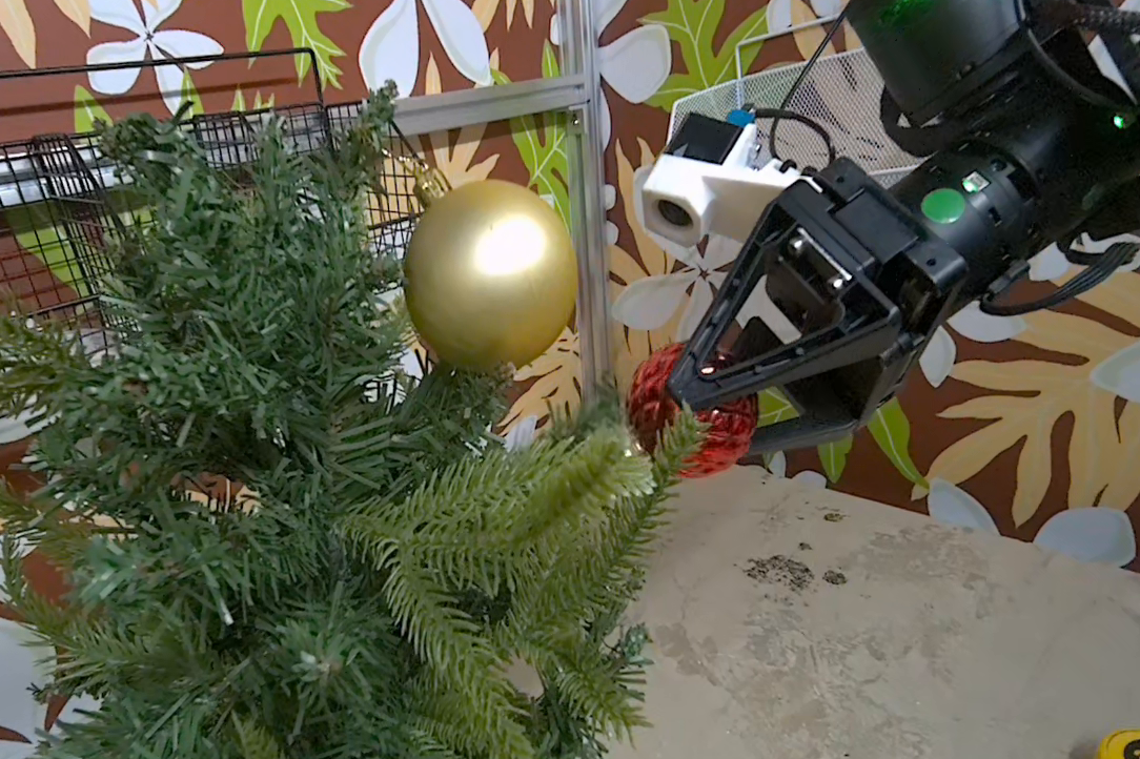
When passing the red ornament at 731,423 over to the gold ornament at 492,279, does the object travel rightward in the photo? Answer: No
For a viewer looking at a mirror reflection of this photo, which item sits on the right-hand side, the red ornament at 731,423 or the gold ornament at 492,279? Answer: The gold ornament
